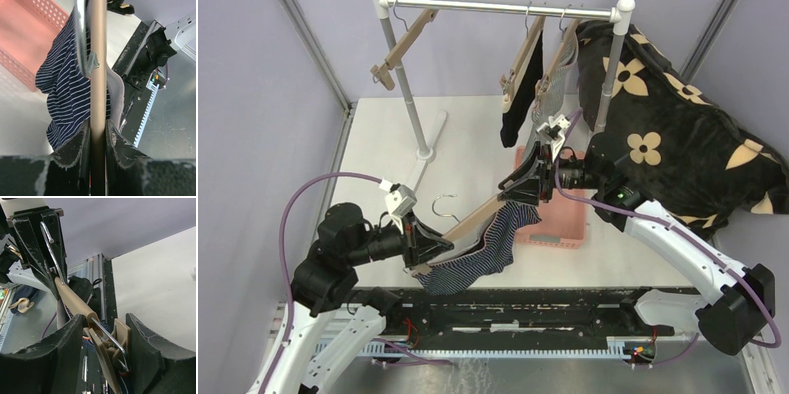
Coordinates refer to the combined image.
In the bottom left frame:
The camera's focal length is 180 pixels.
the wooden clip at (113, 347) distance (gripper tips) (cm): 2.6
